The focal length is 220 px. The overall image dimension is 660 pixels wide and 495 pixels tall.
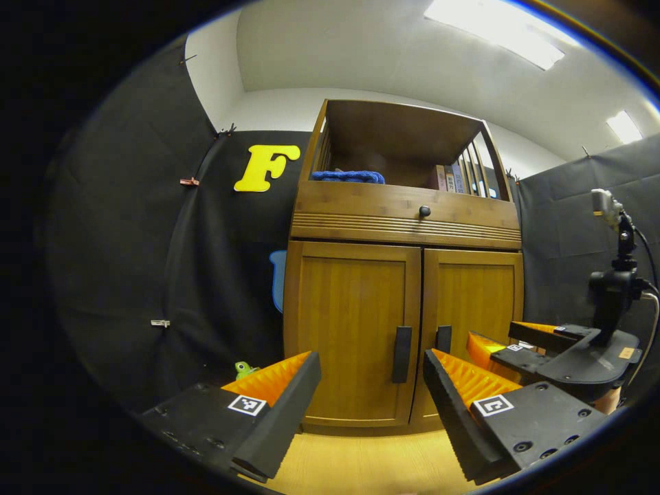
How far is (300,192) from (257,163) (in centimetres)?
67.4

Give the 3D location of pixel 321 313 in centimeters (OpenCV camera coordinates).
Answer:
(-2.0, 14.7, 41.9)

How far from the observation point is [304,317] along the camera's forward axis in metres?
0.42

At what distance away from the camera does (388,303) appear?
1.348 ft

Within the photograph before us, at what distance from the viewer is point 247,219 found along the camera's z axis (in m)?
0.92

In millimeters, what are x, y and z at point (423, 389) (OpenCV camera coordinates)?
(187, 361, 360)

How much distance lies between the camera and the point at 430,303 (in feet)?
1.31

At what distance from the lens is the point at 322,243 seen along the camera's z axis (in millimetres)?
446

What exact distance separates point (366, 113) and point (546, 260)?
4.092 feet

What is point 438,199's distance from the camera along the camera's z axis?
1.496 feet

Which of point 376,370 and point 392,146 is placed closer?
point 376,370

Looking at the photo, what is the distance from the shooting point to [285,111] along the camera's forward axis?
4.188 feet

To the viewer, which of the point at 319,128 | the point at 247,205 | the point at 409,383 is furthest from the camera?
the point at 247,205

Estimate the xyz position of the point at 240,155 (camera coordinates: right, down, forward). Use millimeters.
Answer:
(-493, -540, 1010)

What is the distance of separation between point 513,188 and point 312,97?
66.24 inches

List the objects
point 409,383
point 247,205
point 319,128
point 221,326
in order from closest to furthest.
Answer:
point 409,383
point 319,128
point 221,326
point 247,205

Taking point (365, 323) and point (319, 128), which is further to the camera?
point (319, 128)

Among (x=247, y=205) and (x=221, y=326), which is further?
(x=247, y=205)

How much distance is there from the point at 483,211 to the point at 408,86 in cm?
199.2

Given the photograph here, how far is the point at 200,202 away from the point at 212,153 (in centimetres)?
34.8

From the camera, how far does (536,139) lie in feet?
4.56

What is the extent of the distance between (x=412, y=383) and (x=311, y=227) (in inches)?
17.64

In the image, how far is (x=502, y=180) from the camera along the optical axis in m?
0.48
